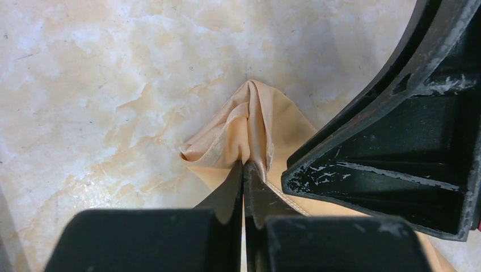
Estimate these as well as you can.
**Question:** Depth of the cloth near [259, 128] from the viewer?
**Answer:** Approximately 0.148m

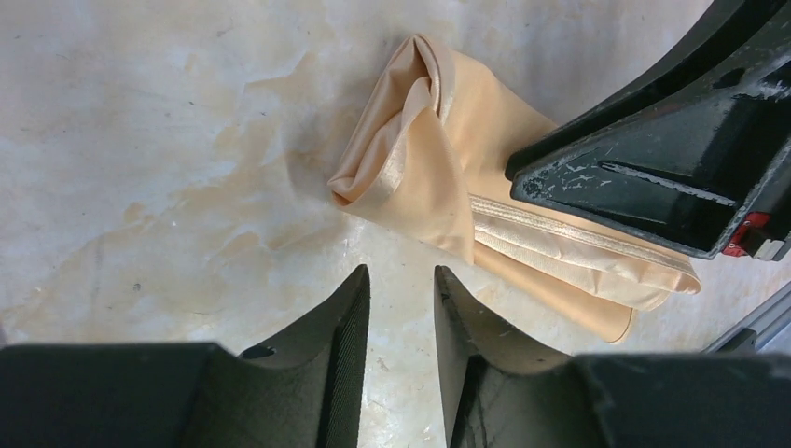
**Question:** Depth of the cloth near [419, 179] from the viewer?
**Answer:** Approximately 0.147m

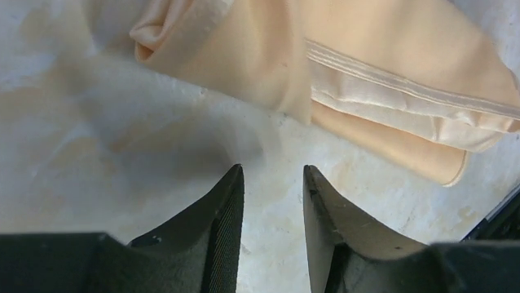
**Question:** Depth of the cloth near [295, 20] from the viewer?
**Answer:** Approximately 0.125m

